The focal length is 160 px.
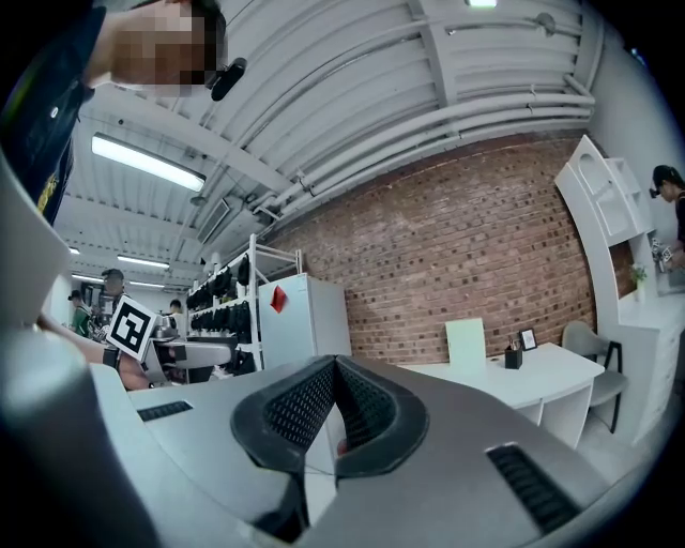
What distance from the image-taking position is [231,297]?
1.60 meters

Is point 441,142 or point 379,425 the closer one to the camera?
point 379,425

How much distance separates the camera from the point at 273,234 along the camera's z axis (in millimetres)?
2233

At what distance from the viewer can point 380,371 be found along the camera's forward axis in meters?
0.09

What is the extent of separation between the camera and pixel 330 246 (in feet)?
5.52

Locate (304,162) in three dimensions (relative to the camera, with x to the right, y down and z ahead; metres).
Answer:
(-0.415, -1.305, 1.548)

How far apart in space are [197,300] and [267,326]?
2.08 metres

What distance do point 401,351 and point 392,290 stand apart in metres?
0.51

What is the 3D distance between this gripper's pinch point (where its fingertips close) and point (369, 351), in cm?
140.1

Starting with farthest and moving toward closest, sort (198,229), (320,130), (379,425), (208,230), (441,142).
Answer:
(198,229)
(208,230)
(320,130)
(441,142)
(379,425)

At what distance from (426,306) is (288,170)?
6.582ft

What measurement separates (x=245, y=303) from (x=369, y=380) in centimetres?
139.2

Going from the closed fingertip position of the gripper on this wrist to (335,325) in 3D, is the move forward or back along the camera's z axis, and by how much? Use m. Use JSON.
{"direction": "forward", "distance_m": 1.109}

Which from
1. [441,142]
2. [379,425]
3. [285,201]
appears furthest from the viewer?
[285,201]

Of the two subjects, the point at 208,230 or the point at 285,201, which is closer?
the point at 285,201

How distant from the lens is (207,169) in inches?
50.52

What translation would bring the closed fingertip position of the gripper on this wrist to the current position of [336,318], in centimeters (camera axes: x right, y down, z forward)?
(-3.5, 25.6, 115.3)

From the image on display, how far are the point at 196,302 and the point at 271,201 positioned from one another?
217.4 centimetres

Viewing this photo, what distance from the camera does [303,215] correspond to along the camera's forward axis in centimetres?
194.8

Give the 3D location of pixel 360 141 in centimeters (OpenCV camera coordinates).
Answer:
(18.8, -141.8, 136.9)

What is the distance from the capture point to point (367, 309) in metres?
1.41

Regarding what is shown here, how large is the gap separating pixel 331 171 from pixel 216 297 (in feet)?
6.21

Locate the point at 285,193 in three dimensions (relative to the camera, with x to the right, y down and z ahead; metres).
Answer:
(-0.589, -0.899, 1.520)

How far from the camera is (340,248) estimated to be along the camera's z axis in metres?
1.61

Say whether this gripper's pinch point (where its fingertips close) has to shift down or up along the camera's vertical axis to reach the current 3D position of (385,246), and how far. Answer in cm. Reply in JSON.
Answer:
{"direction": "up", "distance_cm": 34.1}

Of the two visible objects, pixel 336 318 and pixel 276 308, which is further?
pixel 336 318

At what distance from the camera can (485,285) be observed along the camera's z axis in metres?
0.95
